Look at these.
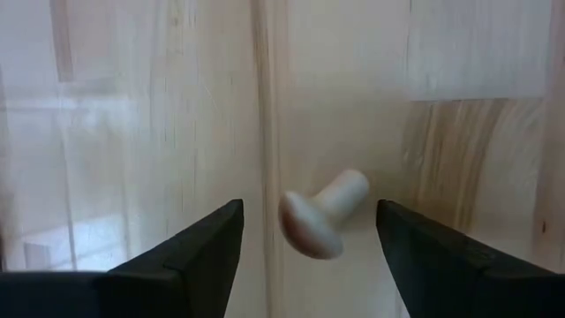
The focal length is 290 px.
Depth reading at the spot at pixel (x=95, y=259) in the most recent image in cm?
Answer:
16.1
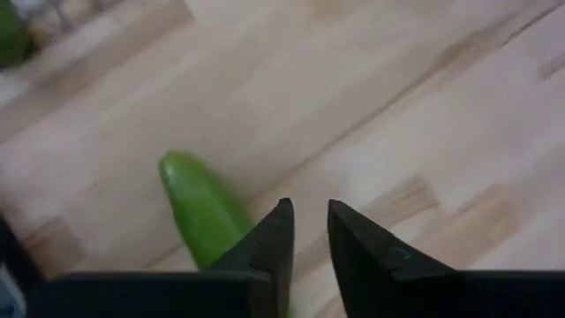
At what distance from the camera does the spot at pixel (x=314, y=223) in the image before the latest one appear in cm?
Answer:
9.6
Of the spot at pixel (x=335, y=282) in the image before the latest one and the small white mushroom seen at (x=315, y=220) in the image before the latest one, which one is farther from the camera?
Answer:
spot at pixel (x=335, y=282) in the image before the latest one
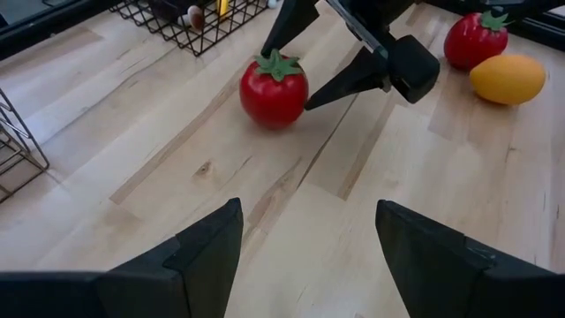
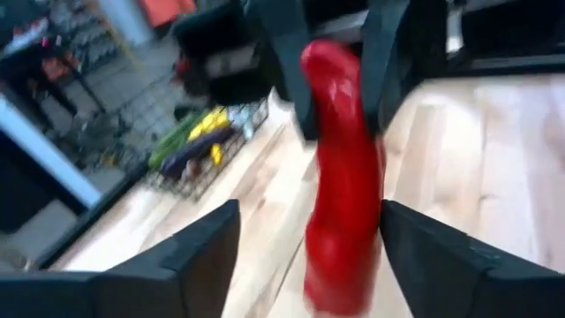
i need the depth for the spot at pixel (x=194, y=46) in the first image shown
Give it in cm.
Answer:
12.8
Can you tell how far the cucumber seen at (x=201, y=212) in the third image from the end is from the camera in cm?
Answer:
18.4
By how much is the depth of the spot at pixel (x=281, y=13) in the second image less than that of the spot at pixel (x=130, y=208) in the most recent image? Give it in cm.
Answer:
26.0
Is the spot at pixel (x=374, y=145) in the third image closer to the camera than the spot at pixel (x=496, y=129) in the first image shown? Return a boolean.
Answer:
false
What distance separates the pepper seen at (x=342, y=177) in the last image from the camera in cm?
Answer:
9.3
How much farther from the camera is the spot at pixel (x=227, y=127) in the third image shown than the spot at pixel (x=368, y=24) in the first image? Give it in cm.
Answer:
19.1
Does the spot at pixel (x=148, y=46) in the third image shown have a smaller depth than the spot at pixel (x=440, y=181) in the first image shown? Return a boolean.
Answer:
false
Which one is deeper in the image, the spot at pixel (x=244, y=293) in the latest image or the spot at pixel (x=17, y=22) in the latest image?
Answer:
spot at pixel (x=17, y=22) in the latest image
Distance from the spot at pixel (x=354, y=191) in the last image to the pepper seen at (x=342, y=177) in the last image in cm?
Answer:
0.6
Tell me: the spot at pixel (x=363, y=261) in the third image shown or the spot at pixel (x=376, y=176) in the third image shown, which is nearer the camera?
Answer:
spot at pixel (x=363, y=261) in the third image shown
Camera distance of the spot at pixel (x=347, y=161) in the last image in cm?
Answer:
9.0
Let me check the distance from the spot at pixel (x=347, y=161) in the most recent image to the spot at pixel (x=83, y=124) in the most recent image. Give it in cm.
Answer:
367.5
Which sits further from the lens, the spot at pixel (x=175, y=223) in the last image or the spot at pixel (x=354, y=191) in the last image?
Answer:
spot at pixel (x=175, y=223) in the last image
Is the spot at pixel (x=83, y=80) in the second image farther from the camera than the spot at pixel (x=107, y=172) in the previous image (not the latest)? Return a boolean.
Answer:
false
